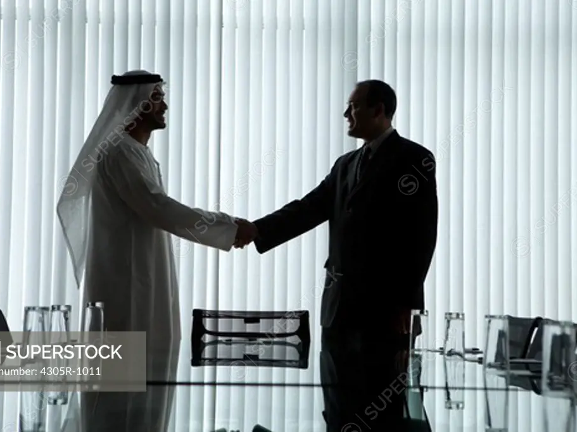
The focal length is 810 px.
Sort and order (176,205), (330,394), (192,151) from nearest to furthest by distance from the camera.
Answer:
(330,394)
(176,205)
(192,151)

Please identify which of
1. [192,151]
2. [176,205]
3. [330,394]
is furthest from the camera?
[192,151]

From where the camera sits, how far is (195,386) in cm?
169

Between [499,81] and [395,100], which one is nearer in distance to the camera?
[395,100]

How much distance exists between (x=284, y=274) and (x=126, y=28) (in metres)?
1.68

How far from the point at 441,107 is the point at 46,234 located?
2378mm

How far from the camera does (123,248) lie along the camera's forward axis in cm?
314

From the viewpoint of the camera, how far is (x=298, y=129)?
465cm

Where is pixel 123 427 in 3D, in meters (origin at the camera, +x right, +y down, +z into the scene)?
(-0.23, 0.30, 1.14)

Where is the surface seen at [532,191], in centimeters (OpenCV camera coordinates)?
(144, -15, 478)

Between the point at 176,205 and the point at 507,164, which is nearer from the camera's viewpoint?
the point at 176,205

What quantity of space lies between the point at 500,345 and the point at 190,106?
3.18 metres

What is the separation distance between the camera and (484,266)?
15.5 ft

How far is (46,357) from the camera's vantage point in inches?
60.7

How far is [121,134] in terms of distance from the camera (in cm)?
333

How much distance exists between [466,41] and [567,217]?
1.21 metres

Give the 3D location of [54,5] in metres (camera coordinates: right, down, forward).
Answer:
(-1.34, -1.21, 4.65)

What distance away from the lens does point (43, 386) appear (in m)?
1.47

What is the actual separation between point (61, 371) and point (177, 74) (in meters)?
3.32

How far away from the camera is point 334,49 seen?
15.4 ft

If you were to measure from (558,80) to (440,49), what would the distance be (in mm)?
740

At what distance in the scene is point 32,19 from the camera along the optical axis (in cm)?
462

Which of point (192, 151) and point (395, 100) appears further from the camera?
point (192, 151)
